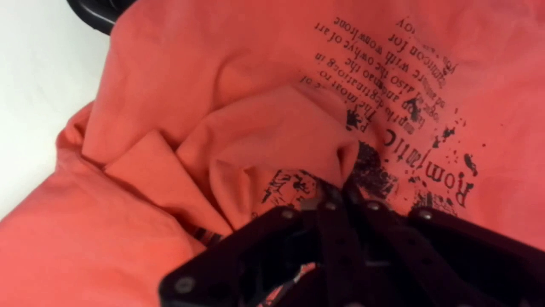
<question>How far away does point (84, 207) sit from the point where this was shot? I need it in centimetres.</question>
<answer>Around 20.1 cm.</answer>
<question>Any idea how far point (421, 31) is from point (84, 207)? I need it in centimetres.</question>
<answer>That's roughly 23.0 cm.</answer>
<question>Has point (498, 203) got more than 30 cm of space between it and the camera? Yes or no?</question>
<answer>no</answer>
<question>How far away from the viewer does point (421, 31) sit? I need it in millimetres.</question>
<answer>About 175 mm.</answer>
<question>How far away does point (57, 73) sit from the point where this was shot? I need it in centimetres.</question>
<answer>About 21.5 cm.</answer>
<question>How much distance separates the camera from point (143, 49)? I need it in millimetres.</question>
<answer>Approximately 184 mm.</answer>
